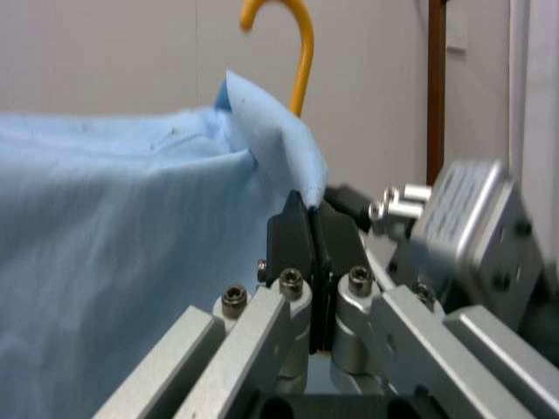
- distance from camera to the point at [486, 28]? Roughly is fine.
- 100 centimetres from the camera.
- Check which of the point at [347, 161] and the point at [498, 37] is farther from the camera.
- The point at [498, 37], it's more distant.
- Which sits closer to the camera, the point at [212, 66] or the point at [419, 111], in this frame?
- The nearer one is the point at [212, 66].
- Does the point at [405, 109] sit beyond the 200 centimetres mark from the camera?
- no
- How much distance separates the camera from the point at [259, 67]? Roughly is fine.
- Depth: 76 centimetres.
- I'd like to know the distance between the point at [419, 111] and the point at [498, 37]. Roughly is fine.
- Roughly 42 centimetres in a straight line.
